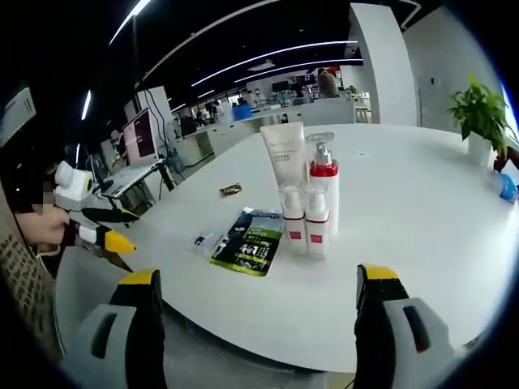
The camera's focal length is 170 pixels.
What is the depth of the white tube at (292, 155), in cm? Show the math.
Actual span ≈ 4.9 cm
Opposite edges: (270, 158), (305, 154)
Apparent span = √((305 − 270)² + (158 − 154)²) = 35 px
Depth = focal length × actual span / apparent span = 170 × 4.9 / 35 = 23.8 cm
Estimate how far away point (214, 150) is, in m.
3.151
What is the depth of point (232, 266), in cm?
26.4
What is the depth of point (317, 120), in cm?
116.6
